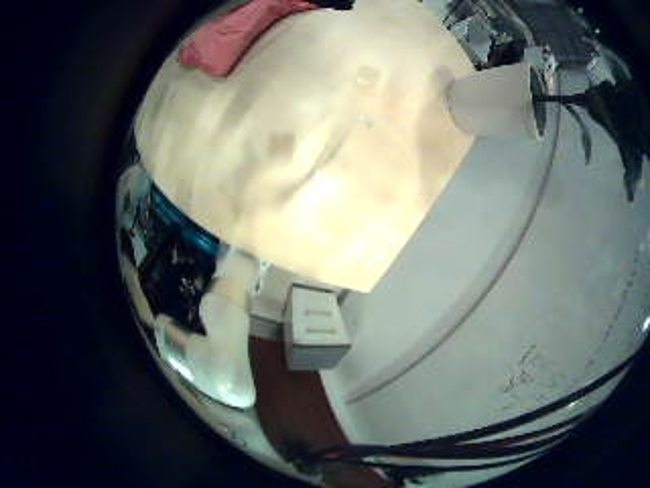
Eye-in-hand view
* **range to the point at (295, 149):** 22.6 cm.
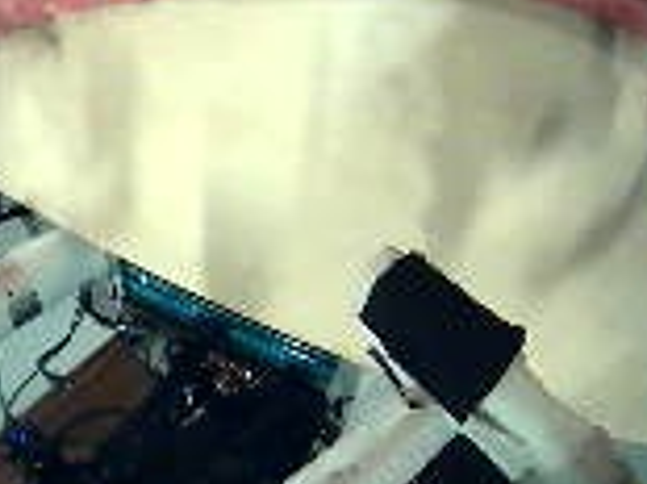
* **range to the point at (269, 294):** 25.1 cm.
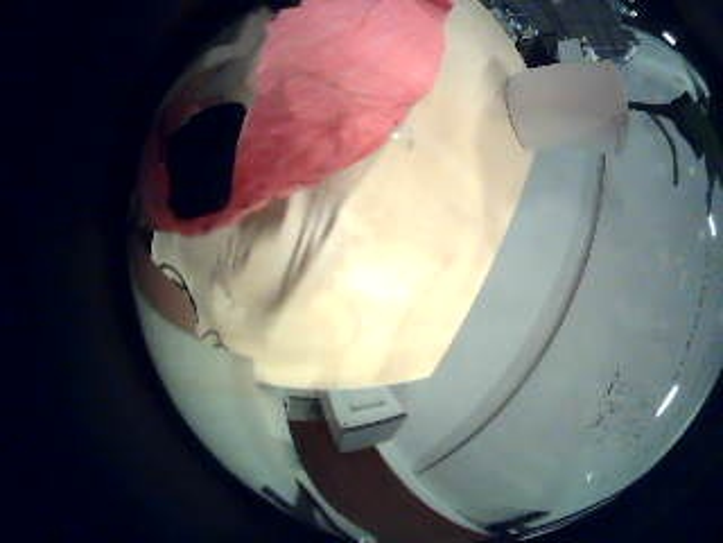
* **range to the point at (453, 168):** 21.2 cm.
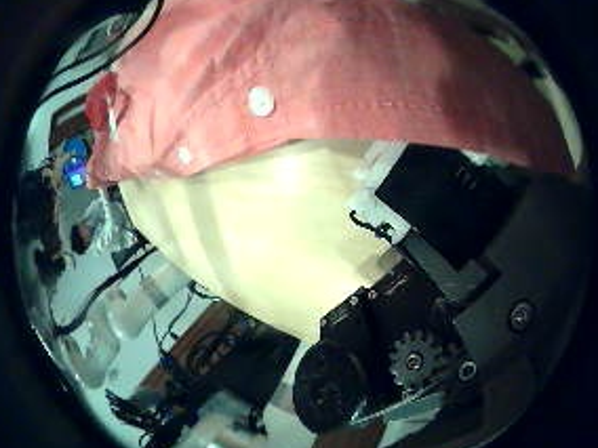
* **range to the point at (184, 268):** 32.2 cm.
